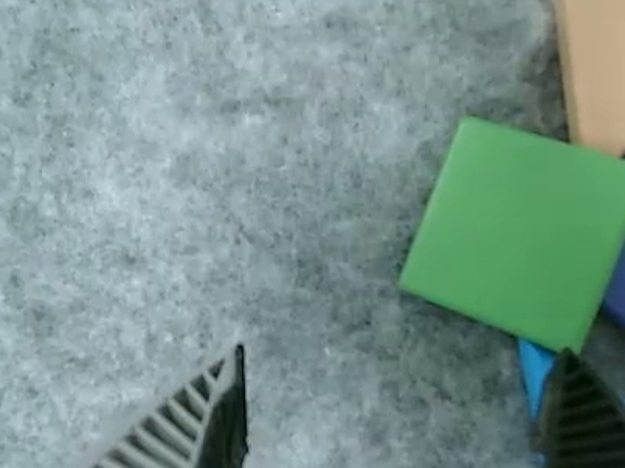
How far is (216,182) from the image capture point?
143 mm

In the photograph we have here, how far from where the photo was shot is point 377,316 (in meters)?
0.14

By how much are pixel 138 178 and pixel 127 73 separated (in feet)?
0.07

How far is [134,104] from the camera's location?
0.473 feet

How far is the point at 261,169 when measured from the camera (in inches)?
5.59

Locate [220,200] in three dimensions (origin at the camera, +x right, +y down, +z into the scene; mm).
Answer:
(-18, -7, 143)

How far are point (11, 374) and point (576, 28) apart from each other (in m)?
0.13

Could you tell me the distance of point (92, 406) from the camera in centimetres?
14.6

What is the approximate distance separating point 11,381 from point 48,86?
0.06 meters

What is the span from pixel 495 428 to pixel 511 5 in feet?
0.27

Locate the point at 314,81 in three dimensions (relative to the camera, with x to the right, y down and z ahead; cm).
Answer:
(0.0, -3.0, 14.1)

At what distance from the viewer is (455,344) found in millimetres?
140

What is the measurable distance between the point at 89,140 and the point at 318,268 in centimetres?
5.4

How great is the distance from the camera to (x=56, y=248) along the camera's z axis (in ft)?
0.48

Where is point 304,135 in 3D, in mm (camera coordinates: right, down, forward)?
(-2, -20, 141)

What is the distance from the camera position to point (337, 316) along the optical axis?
0.465 feet

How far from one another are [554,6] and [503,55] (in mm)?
13

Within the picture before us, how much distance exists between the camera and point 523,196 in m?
0.13
